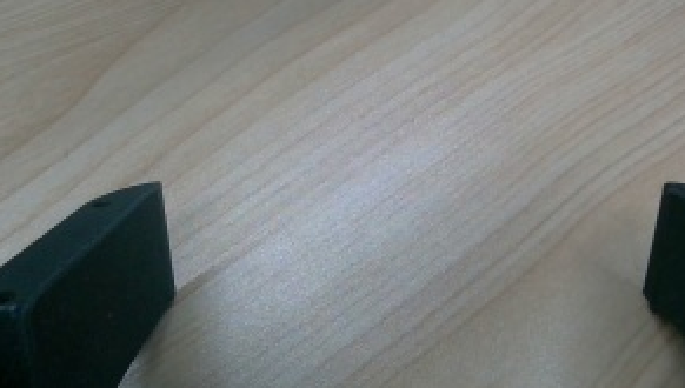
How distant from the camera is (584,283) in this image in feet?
0.36

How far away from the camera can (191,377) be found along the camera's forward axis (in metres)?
0.10

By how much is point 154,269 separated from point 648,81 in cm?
14.1

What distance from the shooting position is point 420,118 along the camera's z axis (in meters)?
0.14

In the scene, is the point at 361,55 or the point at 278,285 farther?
the point at 361,55

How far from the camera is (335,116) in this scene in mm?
140

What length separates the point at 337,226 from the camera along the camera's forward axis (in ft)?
0.40

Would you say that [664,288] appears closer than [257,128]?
Yes

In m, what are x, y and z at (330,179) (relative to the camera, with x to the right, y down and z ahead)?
(-0.003, -0.004, 0.128)

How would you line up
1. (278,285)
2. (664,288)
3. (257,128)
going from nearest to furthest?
(664,288) < (278,285) < (257,128)

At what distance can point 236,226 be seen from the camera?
0.399 ft

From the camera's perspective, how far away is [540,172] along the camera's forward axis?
0.416 feet

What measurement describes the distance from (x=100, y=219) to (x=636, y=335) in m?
0.10

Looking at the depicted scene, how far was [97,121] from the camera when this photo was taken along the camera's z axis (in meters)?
0.14

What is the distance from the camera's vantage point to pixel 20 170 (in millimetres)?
133

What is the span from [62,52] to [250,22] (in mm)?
59

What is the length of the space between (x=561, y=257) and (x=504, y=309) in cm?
1.9

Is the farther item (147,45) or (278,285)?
(147,45)

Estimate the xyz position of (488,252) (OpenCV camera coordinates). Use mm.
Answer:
(33, 13, 115)

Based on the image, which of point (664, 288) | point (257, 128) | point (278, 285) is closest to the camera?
point (664, 288)

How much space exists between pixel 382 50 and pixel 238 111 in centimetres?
4.8

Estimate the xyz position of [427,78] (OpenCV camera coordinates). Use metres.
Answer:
(0.025, -0.034, 0.147)

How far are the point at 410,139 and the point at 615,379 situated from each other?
71mm
